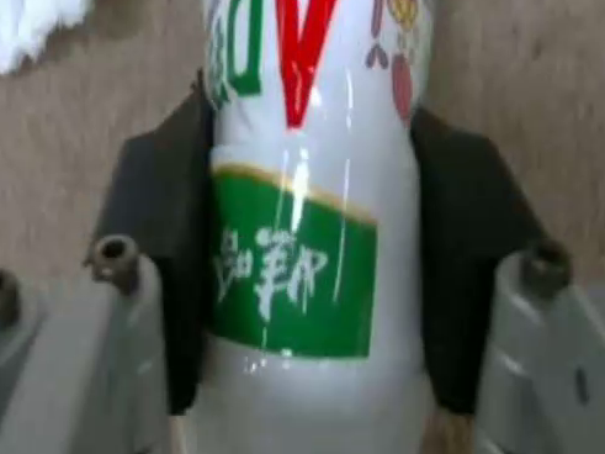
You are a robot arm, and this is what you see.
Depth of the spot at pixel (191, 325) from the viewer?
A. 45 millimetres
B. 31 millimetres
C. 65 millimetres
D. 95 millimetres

D

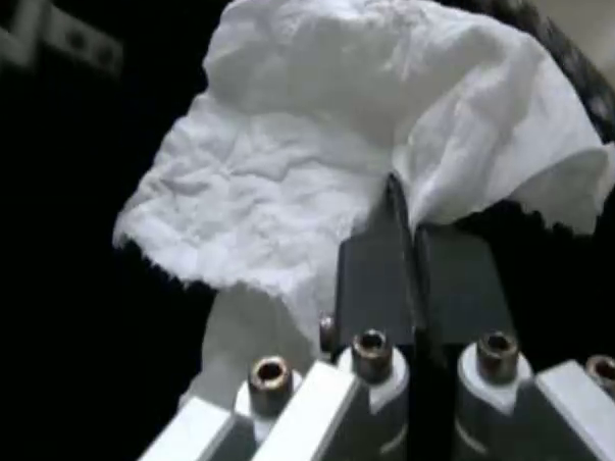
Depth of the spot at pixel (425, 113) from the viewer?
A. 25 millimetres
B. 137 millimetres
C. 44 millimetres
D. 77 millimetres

B

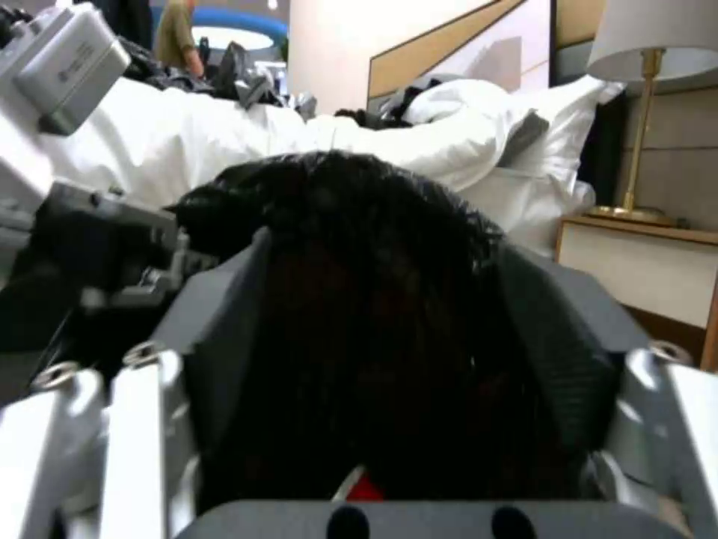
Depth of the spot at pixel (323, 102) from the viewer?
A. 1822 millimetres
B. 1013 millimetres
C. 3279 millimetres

C

